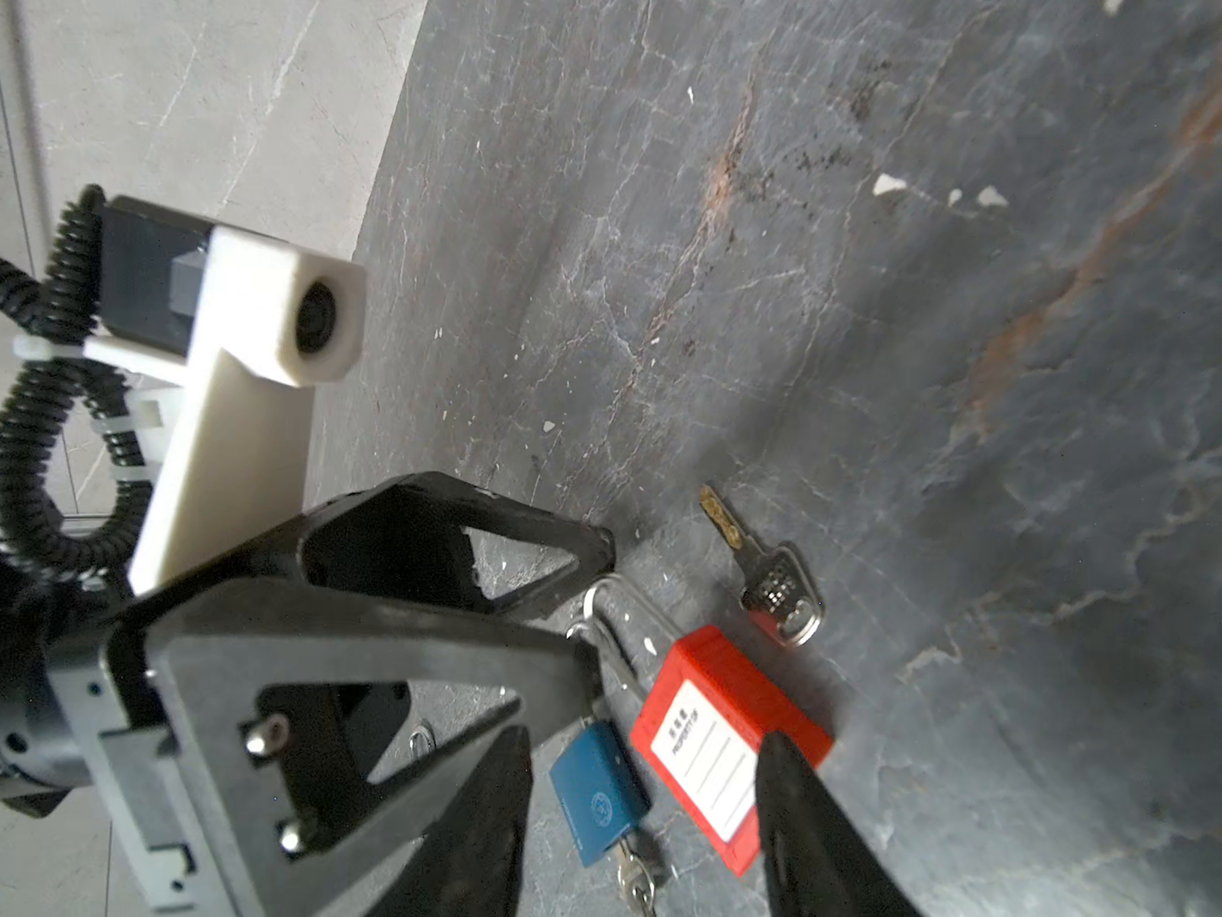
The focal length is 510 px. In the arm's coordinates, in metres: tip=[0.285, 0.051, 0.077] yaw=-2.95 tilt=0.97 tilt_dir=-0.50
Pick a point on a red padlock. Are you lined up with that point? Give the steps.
Red padlock: pixel (728, 730)
Spot straight below the gripper: (638, 752)
Error right in the picture ≈ -0.016 m (measured parallel to the ground, though from here the point appears right of the landing spot)
Error up in the picture ≈ -0.013 m (measured parallel to the ground, though from here the point appears above the landing spot)
Picture right, in the arm's axes = (cos(yaw), sin(yaw)) = (cos(-2.95), sin(-2.95)) = (-0.982, -0.190)
Picture up, in the arm's axes = (-sin(yaw), cos(yaw)) = (0.190, -0.982)
Move = error right * picture right + error up * picture up = -0.016 * (-0.982, -0.190) + (-0.013) * (0.190, -0.982) = (0.013, 0.016) m
Goal = tip + move = (0.285, 0.051) + (0.013, 0.016) = (0.298, 0.067) m
Distance to move = sqrt(0.013^2 + 0.016^2) = 0.021 m
Lined up (within 0.02 m)? 0.021 >= 0.02, so no
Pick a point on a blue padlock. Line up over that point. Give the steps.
Blue padlock: pixel (598, 785)
Spot straight below the gripper: (638, 752)
Error right in the picture ≈ -0.082 m
Error up in the picture ≈ -0.051 m
Picture right, in the arm's axes = (cos(yaw), sin(yaw)) = (cos(-2.95), sin(-2.95)) = (-0.982, -0.190)
Picture up, in the arm's axes = (-sin(yaw), cos(yaw)) = (0.190, -0.982)
Move = error right * picture right + error up * picture up = -0.082 * (-0.982, -0.190) + (-0.051) * (0.190, -0.982) = (0.071, 0.066) m
Goal = tip + move = (0.285, 0.051) + (0.071, 0.066) = (0.356, 0.117) m
Distance to move = sqrt(0.071^2 + 0.066^2) = 0.097 m
Lined up before the move (within 0.02 m)? 0.097 >= 0.02, so no
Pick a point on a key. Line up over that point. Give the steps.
Key: pixel (768, 571)
Spot straight below the gripper: (638, 752)
Error right in the picture ≈ -0.015 m (measured parallel to the ground, though from here the point appears right of the landing spot)
Error up in the picture ≈ 0.024 m
Picture right, in the arm's axes = (cos(yaw), sin(yaw)) = (cos(-2.95), sin(-2.95)) = (-0.982, -0.190)
Picture up, in the arm's axes = (-sin(yaw), cos(yaw)) = (0.190, -0.982)
Move = error right * picture right + error up * picture up = -0.015 * (-0.982, -0.190) + 0.024 * (0.190, -0.982) = (0.019, -0.021) m
Goal = tip + move = (0.285, 0.051) + (0.019, -0.021) = (0.304, 0.030) m
Distance to move = sqrt(0.019^2 + (-0.021)^2) = 0.028 m
Lined up before the move (within 0.02 m)? 0.028 >= 0.02, so no
